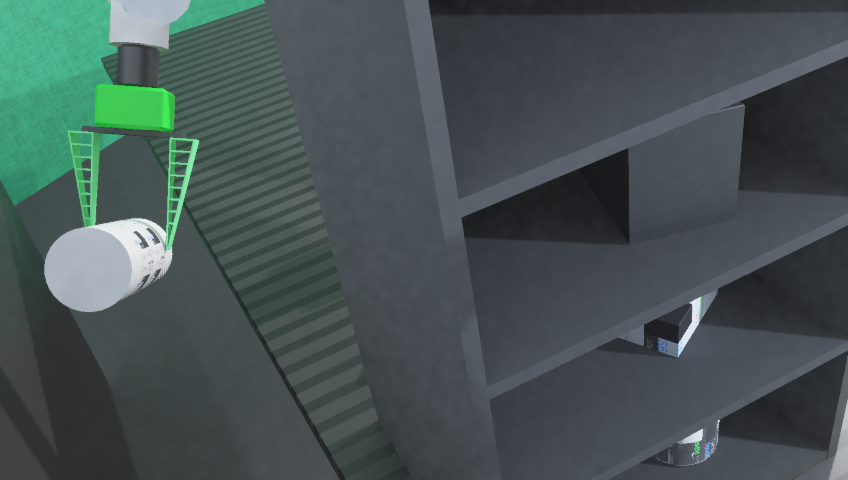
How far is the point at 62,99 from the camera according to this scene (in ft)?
10.681

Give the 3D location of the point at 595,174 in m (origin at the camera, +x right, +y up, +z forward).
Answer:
(0.136, 0.052, 0.684)

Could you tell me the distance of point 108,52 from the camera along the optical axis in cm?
337.0

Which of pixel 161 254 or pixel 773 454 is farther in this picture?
pixel 161 254

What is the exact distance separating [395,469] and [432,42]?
586mm

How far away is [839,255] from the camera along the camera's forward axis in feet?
2.303

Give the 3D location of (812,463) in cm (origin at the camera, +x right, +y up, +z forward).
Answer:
(36.7, -21.1, 81.4)

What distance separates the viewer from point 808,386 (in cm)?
80.5

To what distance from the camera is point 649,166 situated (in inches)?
23.74

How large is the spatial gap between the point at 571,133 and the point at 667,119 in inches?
2.25

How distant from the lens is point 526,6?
2.141ft

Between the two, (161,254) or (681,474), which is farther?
(161,254)

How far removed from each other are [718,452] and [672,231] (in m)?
0.303

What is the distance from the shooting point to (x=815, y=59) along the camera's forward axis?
53.3 cm

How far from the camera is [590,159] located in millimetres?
491

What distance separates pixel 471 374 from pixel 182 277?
228.9 cm

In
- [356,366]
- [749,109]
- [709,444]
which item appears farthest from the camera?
[356,366]

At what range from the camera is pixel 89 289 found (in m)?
0.773

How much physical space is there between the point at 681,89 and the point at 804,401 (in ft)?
1.437

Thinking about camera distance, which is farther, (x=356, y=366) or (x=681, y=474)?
(x=356, y=366)

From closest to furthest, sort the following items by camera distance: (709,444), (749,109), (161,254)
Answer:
1. (749,109)
2. (709,444)
3. (161,254)

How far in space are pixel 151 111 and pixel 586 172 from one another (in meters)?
0.456

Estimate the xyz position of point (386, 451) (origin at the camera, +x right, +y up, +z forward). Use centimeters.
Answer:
(-4.0, -22.3, 91.1)
